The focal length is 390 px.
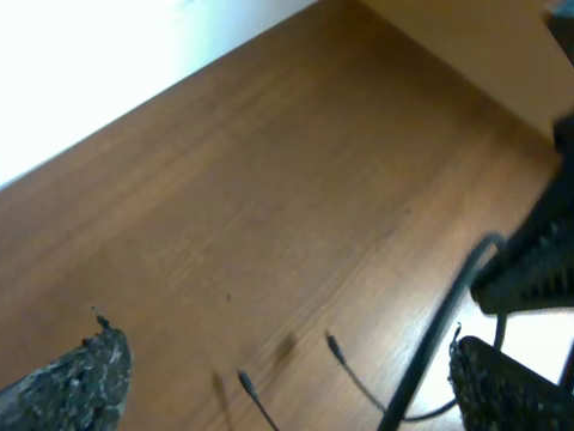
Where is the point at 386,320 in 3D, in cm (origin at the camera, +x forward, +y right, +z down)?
(52.8, 13.7, 14.4)

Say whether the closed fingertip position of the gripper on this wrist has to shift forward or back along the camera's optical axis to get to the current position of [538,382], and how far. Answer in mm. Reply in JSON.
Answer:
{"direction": "back", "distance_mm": 26}

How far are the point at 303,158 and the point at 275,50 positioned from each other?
246mm

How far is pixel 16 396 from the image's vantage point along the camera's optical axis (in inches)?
2.52

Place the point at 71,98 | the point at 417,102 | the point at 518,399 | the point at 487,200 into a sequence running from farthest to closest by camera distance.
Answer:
1. the point at 417,102
2. the point at 487,200
3. the point at 71,98
4. the point at 518,399

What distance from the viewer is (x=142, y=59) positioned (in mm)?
557

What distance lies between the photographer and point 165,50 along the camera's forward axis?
0.580 meters

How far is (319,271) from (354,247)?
0.068m

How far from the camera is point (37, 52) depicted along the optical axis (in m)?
0.429

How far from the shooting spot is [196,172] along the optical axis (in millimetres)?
579

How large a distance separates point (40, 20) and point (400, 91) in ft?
1.925

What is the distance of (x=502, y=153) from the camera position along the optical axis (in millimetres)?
726

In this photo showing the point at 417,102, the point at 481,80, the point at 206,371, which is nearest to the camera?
the point at 206,371

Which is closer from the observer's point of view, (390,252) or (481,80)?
(390,252)

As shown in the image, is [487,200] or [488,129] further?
[488,129]

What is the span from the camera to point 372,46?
796 mm

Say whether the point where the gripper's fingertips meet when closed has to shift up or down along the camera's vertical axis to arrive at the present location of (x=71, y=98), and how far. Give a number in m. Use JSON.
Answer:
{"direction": "up", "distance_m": 0.184}

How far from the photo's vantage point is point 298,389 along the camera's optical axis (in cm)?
46.8

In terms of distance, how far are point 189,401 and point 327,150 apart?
1.371ft

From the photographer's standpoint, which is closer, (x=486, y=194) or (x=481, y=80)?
(x=486, y=194)

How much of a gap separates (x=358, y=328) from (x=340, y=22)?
0.631 m

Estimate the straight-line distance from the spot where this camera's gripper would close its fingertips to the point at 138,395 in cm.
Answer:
41.3

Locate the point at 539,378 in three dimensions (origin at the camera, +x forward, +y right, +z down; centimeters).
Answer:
(7.0, 4.7, 3.1)

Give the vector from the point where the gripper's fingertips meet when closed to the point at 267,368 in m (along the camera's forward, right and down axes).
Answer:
(0.377, -0.026, 0.152)

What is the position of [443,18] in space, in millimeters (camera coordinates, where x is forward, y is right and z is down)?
(773, 317, -400)

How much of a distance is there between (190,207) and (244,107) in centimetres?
20.9

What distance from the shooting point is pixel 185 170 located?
0.577m
